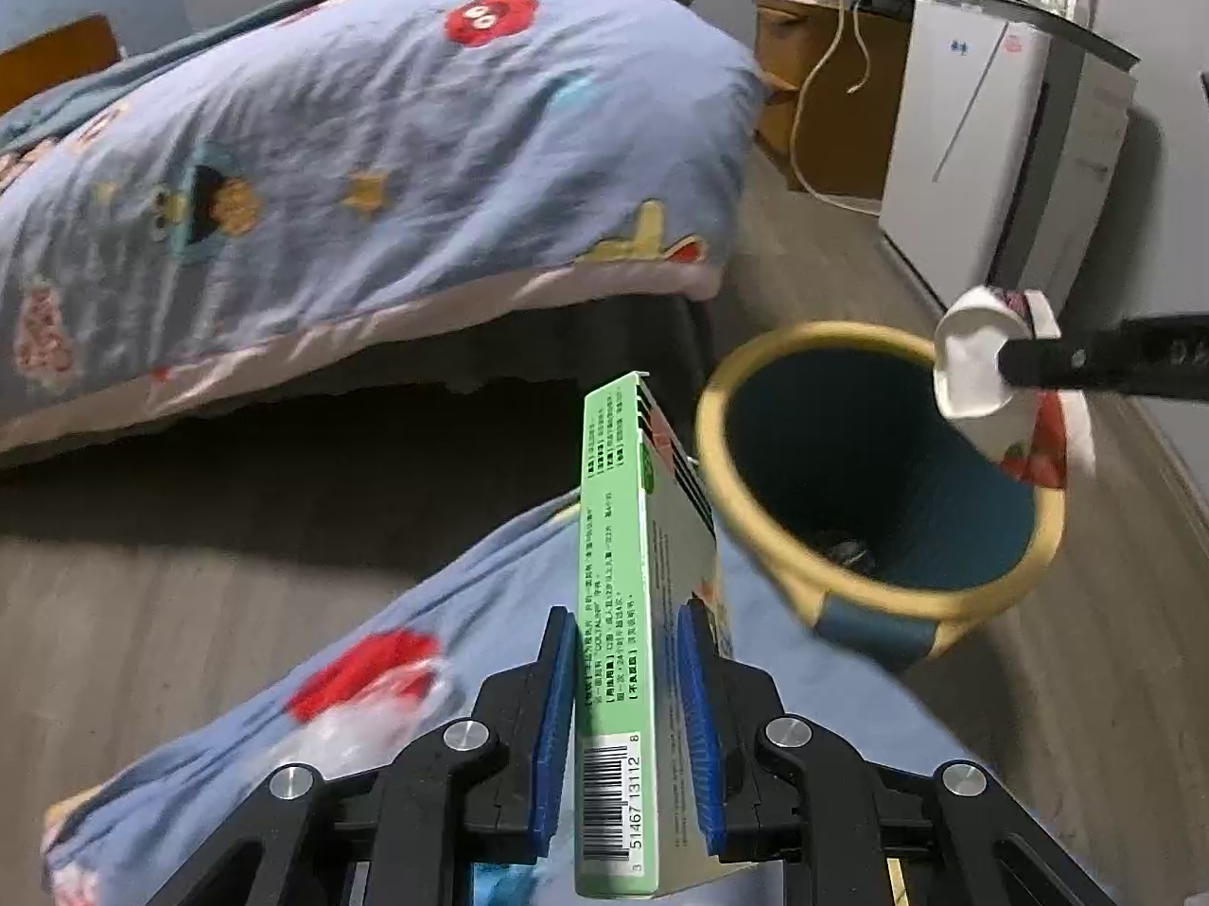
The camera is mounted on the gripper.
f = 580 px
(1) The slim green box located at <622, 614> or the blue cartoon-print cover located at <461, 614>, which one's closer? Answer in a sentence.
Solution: The slim green box is in front.
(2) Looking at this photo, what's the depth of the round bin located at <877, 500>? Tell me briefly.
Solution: Approximately 51.6 centimetres.
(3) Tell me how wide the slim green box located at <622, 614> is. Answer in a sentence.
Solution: It's about 2.8 centimetres across.
